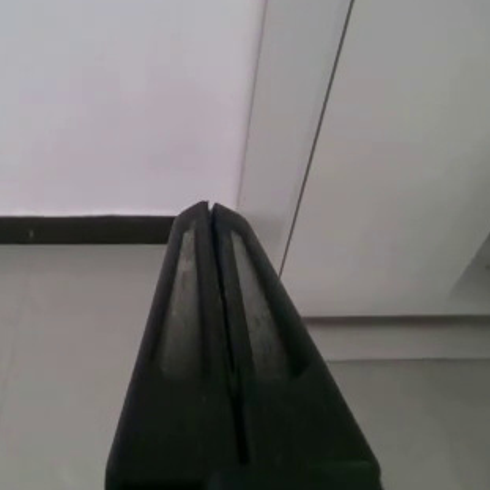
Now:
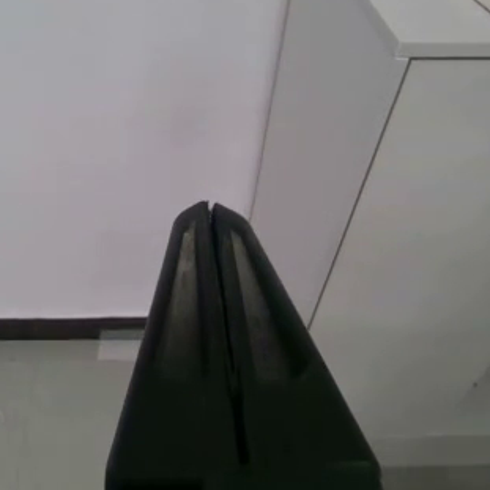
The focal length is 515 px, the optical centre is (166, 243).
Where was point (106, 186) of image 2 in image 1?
[102, 46]
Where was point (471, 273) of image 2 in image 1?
[488, 45]
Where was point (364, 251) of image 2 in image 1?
[373, 0]
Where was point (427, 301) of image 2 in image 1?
[441, 89]
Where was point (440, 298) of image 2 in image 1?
[455, 85]
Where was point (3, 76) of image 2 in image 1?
out of view
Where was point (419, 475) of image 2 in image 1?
[432, 372]
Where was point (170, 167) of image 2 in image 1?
[169, 22]
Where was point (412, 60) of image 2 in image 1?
out of view
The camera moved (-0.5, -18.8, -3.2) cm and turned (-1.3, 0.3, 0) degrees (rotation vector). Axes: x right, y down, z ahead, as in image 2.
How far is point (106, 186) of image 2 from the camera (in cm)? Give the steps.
In image 1: (102, 46)
Lens distortion: small
Corrected for the turn = (102, 46) rotated by (1.3, -0.3, 0) degrees = (99, 32)
Parallax in y = 32 - 186 = -154 px
Pixels from centre = 32 - 243 = -211 px
Depth = (focal length · move down - pixels from centre · move ahead) / parallax = (515 · (-18.8) - (-211) · (-3.2)) / (-154) = (-9682 - 675.2) / (-154) = -10357.2 / (-154) = 67.3 cm
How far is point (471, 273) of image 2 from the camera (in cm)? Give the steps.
In image 1: (488, 45)
Lens distortion: too large to triangulate
Estimated depth ≈ 42.3 cm
